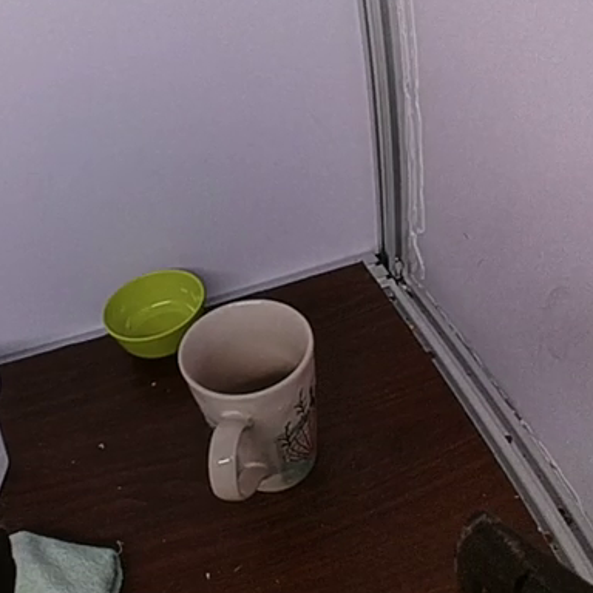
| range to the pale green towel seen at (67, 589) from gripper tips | 31.5 centimeters. |
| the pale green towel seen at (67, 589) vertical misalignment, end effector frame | Down by 25.6 centimeters. |
